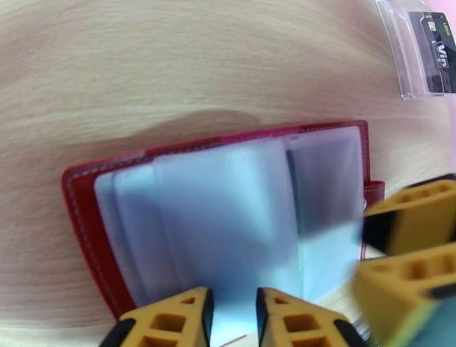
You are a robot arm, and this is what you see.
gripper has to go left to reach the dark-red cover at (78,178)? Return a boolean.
True
